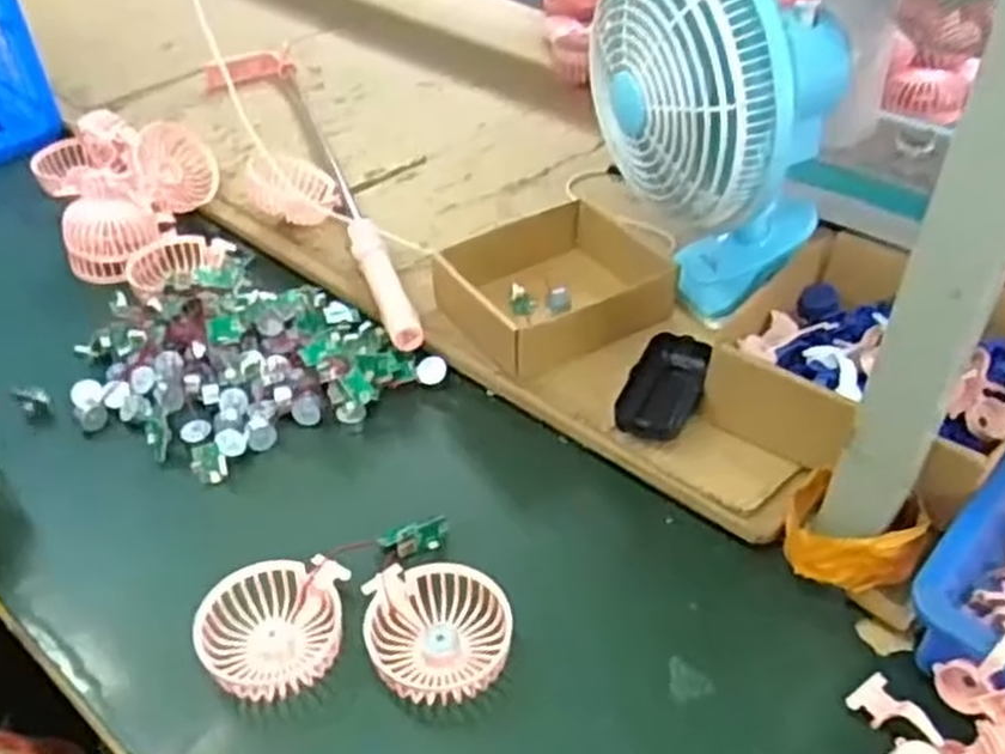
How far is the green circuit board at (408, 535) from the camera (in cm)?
64.4
